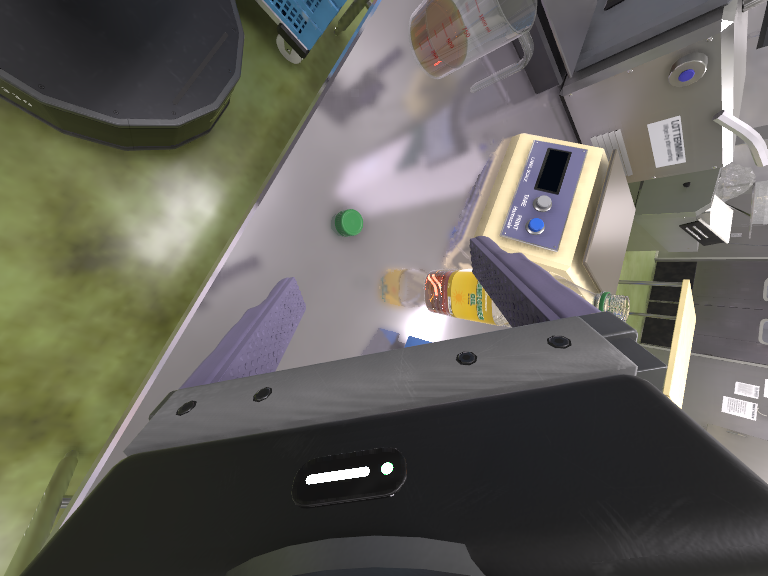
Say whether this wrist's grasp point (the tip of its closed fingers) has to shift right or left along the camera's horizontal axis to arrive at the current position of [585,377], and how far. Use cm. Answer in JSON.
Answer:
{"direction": "right", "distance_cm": 3.9}

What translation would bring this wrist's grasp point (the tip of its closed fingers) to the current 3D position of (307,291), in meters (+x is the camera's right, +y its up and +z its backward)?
(-0.100, -0.013, -0.193)

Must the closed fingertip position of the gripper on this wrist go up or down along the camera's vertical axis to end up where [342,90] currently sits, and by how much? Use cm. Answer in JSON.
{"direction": "up", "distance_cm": 25.6}

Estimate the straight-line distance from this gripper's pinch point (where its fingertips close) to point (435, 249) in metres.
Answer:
0.355

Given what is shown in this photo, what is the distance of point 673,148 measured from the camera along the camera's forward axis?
2.520 feet

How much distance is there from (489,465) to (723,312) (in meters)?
6.701

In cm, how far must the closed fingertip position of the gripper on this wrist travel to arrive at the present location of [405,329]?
31.8

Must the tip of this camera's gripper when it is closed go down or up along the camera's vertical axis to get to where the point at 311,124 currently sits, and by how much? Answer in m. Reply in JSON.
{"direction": "up", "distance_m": 0.198}

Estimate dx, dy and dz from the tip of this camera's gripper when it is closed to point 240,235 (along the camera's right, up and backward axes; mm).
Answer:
(-161, 51, -140)

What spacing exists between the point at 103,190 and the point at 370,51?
2.899 feet

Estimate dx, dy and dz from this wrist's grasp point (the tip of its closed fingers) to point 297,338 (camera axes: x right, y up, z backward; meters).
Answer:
(-0.111, -0.073, -0.190)

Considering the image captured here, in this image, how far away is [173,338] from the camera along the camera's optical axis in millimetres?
299

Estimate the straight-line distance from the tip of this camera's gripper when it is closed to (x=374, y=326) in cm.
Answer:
27.4

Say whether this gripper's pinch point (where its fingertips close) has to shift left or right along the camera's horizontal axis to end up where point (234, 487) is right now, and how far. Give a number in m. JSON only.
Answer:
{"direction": "left", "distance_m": 0.026}

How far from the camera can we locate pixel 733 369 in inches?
159.18

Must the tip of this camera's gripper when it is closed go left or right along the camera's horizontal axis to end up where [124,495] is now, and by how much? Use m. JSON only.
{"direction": "left", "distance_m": 0.048}

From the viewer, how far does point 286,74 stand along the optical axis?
111.0 centimetres

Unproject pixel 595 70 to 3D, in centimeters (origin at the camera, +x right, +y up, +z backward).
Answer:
(51.3, 52.7, -70.4)

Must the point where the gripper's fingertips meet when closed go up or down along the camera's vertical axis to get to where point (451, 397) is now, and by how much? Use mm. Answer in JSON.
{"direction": "down", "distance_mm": 30}

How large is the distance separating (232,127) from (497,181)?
926 millimetres
